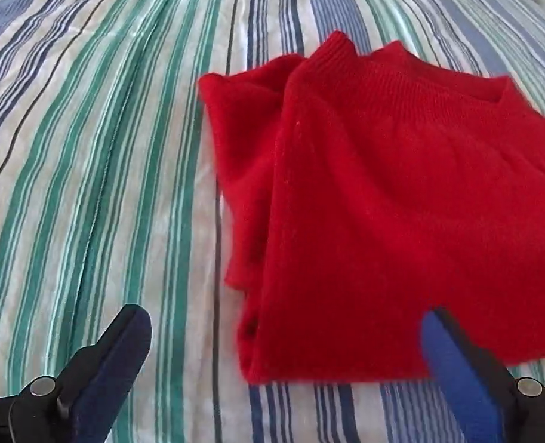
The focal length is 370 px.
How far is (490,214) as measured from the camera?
207mm

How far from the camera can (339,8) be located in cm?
32.2

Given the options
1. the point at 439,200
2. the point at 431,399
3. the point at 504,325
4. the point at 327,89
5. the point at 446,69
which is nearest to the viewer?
the point at 431,399

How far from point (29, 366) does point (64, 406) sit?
84 mm

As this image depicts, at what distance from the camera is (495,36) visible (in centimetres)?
41.5

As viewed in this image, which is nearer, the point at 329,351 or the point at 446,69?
the point at 329,351

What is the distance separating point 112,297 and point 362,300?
0.11 metres

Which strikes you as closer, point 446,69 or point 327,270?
point 327,270

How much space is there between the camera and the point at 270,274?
0.15 meters

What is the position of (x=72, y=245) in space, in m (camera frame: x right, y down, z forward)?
(-0.093, 0.012, 0.153)

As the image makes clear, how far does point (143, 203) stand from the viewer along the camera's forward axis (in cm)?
17.3

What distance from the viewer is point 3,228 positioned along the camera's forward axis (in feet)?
0.48

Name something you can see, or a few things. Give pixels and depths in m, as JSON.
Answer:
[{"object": "striped bed cover", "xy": [49, 111], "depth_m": 0.186}, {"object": "red knitted sweater", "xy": [408, 207], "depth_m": 0.197}]

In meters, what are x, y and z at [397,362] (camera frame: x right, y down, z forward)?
(0.057, 0.065, 0.154)

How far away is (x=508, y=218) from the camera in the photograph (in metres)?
0.21

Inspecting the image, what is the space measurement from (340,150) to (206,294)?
109 mm

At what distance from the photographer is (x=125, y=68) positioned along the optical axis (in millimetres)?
217

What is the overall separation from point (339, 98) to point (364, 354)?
168 mm
